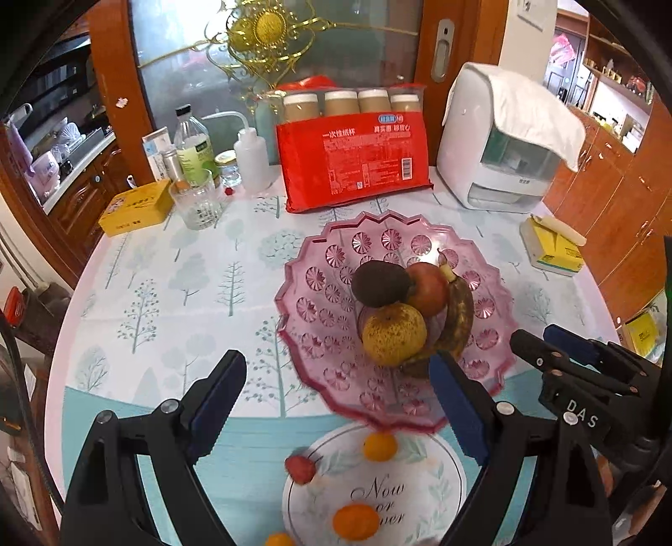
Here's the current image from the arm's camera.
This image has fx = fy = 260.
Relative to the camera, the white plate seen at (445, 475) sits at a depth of 8.4 inches.
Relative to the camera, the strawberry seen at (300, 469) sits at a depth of 7.9 inches.
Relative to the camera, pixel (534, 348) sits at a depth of 5.1 inches.
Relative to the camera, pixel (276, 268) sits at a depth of 14.5 inches.
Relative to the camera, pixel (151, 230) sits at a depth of 16.6 inches.
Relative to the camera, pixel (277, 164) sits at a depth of 21.3 inches.
